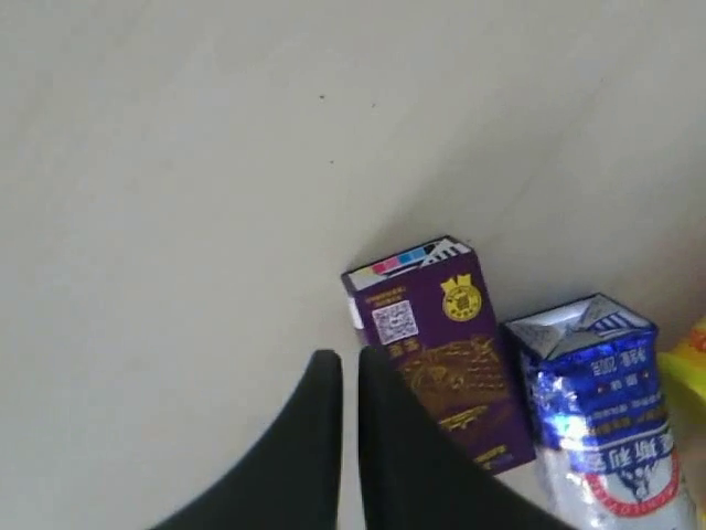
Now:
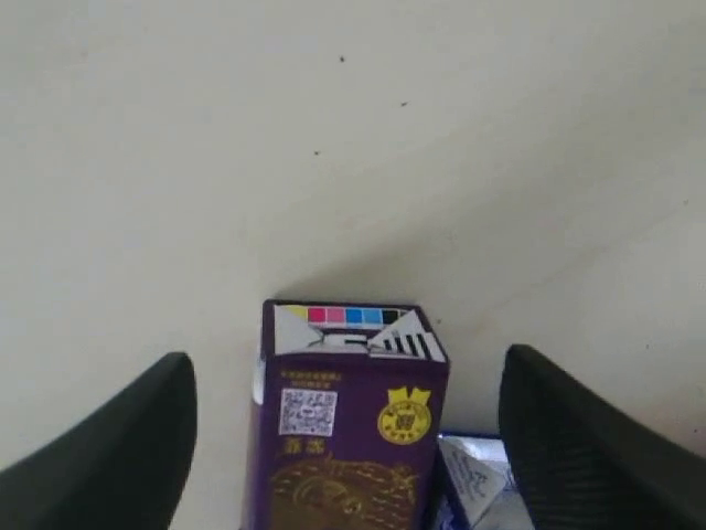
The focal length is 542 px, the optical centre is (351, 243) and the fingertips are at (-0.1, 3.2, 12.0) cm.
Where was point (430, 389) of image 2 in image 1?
[469, 272]
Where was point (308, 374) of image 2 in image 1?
[383, 294]
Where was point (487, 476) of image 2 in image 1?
[549, 330]
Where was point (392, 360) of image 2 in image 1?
[435, 264]
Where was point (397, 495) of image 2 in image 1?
[484, 359]
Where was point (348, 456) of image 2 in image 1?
[436, 343]
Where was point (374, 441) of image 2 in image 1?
[448, 324]
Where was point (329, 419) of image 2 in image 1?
[411, 321]
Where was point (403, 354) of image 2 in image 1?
[441, 259]
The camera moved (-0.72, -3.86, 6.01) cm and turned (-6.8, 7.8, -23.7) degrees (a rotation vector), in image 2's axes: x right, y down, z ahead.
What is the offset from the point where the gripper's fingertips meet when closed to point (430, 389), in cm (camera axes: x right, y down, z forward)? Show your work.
Match in image 1: (469, 272)
Lens distortion: small
Without the rotation = (469, 272) rotated by (6.8, -7.8, 23.7) degrees = (387, 239)
Parallax in y = 239 - 389 = -150 px
Pixels from centre = 239 - 243 = -4 px
Depth = (focal length · move down - pixels from centre · move ahead) / parallax = (542 · (-3.86) - (-4) · 6.01) / (-150) = (-2092.12 - (-24.04)) / (-150) = -2068.08 / (-150) = 13.8 cm
Right of the camera = (x - centre x) · depth / focal length = (430 - 351) · 13.8 / 542 = 2.0 cm
Down from the camera = (y - centre y) · depth / focal length = (389 - 243) · 13.8 / 542 = 3.7 cm
Offset = (right, down, depth) - fingertips = (2.0, 3.7, 13.8) - (-0.1, 3.2, 12.0) = (2.1, 0.5, 1.8) cm
Is that point where the fingertips would close? maybe
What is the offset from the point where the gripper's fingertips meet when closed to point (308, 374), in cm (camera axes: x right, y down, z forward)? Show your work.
Match in image 1: (383, 294)
Lens distortion: small
Without the rotation = (383, 294) rotated by (6.8, -7.8, 23.7) degrees = (301, 225)
Parallax in y = 225 - 374 = -149 px
Pixels from centre = 225 - 243 = -18 px
Depth = (focal length · move down - pixels from centre · move ahead) / parallax = (542 · (-3.86) - (-18) · 6.01) / (-149) = (-2092.12 - (-108.18)) / (-149) = -1983.94 / (-149) = 13.3 cm
Right of the camera = (x - centre x) · depth / focal length = (308 - 351) · 13.3 / 542 = -1.1 cm
Down from the camera = (y - centre y) · depth / focal length = (374 - 243) · 13.3 / 542 = 3.2 cm
Offset = (right, down, depth) - fingertips = (-1.1, 3.2, 13.3) - (-0.1, 3.2, 12.0) = (-1.0, 0.0, 1.3) cm
Is that point where the fingertips would close? maybe
